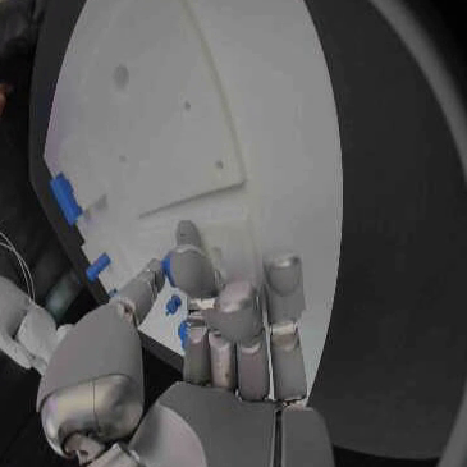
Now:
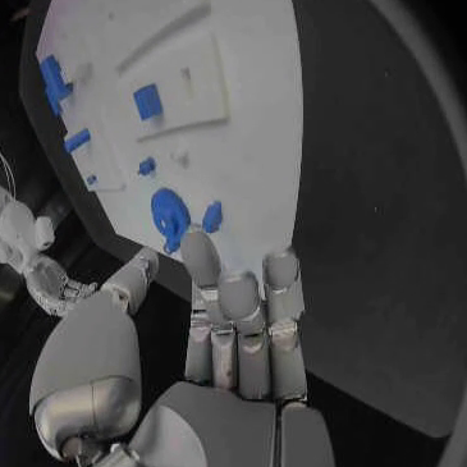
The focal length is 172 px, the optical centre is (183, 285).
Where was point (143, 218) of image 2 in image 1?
[170, 333]
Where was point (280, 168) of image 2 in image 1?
[310, 331]
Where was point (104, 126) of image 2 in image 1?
[125, 256]
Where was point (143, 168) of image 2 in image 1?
[173, 311]
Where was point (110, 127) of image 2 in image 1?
[132, 259]
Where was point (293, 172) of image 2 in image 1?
[322, 334]
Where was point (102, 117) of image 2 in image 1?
[123, 248]
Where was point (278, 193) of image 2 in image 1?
[306, 347]
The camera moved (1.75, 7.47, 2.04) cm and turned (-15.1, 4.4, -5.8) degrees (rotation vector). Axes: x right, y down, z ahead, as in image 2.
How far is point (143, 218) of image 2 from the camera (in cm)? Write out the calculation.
Match in image 1: (170, 333)
Lens distortion: too large to triangulate
Depth: about 27.3 cm
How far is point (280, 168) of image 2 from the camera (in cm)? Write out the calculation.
Match in image 1: (310, 331)
Lens distortion: too large to triangulate
Depth: about 10.1 cm
